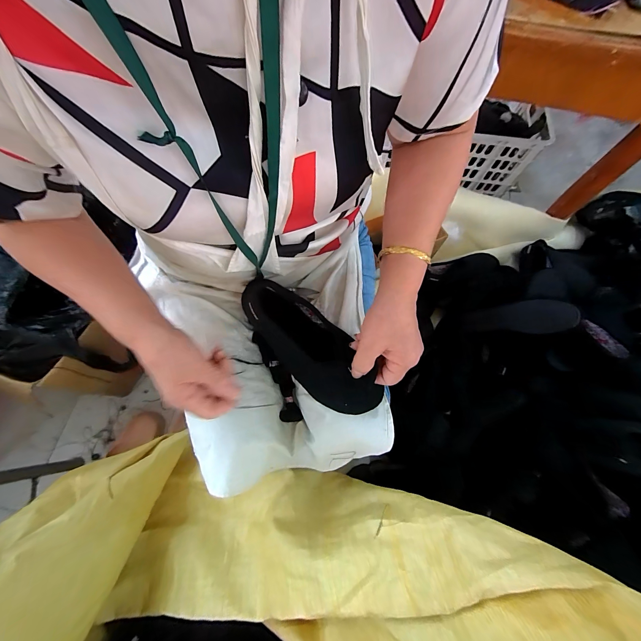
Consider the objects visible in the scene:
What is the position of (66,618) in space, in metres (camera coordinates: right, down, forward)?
(-0.341, 0.400, 0.380)

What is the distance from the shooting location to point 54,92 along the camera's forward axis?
0.536 ft

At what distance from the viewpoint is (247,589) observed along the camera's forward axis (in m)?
0.46

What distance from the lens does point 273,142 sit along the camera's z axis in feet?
0.65

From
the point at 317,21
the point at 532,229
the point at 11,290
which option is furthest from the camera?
the point at 532,229

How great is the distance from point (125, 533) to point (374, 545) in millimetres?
406

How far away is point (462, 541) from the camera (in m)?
0.35

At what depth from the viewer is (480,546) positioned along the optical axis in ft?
1.10

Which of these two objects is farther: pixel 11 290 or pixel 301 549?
pixel 11 290

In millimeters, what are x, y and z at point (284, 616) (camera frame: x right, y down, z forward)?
(-52, 428, 410)

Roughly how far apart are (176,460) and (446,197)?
0.64 meters

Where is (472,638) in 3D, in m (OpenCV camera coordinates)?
(0.172, 0.361, 0.322)

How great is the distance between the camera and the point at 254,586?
45.5cm

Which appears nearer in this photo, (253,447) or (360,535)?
(253,447)

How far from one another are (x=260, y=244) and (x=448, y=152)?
0.22 metres

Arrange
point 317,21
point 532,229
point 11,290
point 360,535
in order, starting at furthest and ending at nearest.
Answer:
point 532,229, point 11,290, point 360,535, point 317,21

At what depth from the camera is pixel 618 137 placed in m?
1.03

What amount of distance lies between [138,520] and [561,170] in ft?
5.07

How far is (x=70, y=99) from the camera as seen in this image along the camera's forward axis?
0.17 metres

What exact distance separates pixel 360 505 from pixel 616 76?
2.679 feet

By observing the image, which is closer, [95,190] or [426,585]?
[95,190]

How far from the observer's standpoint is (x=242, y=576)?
1.550 ft

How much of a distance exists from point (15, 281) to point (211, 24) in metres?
0.68
